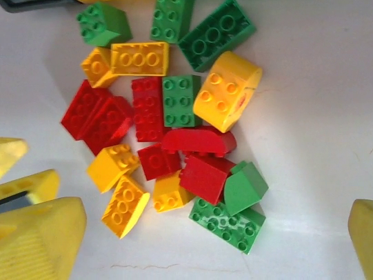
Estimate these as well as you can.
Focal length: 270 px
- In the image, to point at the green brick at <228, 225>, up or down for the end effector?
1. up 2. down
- 2
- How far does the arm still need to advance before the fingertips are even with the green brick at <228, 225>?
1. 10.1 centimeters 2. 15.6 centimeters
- 1
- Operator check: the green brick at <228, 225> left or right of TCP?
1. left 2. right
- 2
